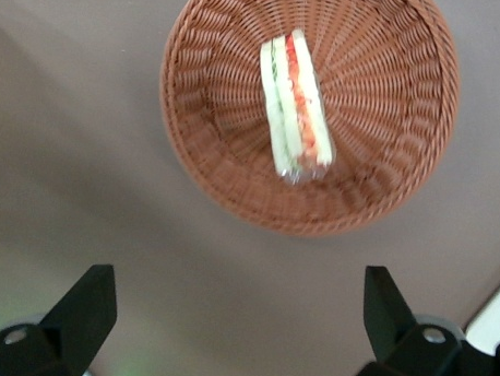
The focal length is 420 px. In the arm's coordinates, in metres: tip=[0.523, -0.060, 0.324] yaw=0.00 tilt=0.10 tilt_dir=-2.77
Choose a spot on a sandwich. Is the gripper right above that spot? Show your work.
Sandwich: pixel (294, 102)
Spot straight below the gripper: (282, 147)
Offset right in the picture ~ 0.008 m
Offset up in the picture ~ 0.036 m
Picture right, in the arm's axes = (cos(yaw), sin(yaw)) = (cos(0.00), sin(0.00)) = (1.000, 0.000)
Picture up, in the arm's axes = (-sin(yaw), cos(yaw)) = (0.000, 1.000)
Move = offset right * picture right + offset up * picture up = 0.008 * (1.000, 0.000) + 0.036 * (0.000, 1.000) = (0.008, 0.036) m
Target = tip + move = (0.523, -0.060) + (0.008, 0.036) = (0.531, -0.024) m
Distance to move = sqrt(0.008**2 + 0.036**2) = 0.037 m
Lined up (within 0.02 m)? 0.037 >= 0.02, so no
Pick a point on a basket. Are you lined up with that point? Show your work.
Basket: pixel (392, 86)
Spot straight below the gripper: (282, 147)
Offset right in the picture ~ 0.108 m
Offset up in the picture ~ 0.043 m
Picture right, in the arm's axes = (cos(yaw), sin(yaw)) = (cos(0.00), sin(0.00)) = (1.000, 0.000)
Picture up, in the arm's axes = (-sin(yaw), cos(yaw)) = (0.000, 1.000)
Move = offset right * picture right + offset up * picture up = 0.108 * (1.000, 0.000) + 0.043 * (0.000, 1.000) = (0.108, 0.043) m
Target = tip + move = (0.523, -0.060) + (0.108, 0.043) = (0.631, -0.017) m
Distance to move = sqrt(0.108**2 + 0.043**2) = 0.116 m
Lined up (within 0.02 m)? 0.116 >= 0.02, so no
